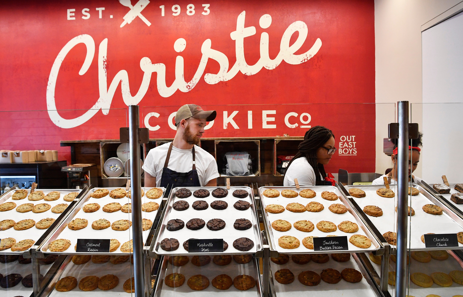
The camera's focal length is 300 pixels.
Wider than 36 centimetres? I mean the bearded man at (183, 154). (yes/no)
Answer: yes
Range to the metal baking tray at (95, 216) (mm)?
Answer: About 1673 millimetres from the camera.
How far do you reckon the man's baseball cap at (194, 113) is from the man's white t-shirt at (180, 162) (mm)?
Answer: approx 307 millimetres
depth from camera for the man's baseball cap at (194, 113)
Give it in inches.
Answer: Roughly 67.1 inches.
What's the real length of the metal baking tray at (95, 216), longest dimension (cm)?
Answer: That's around 71.7 centimetres.
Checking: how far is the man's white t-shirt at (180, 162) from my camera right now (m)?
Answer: I'd say 1.762 metres.
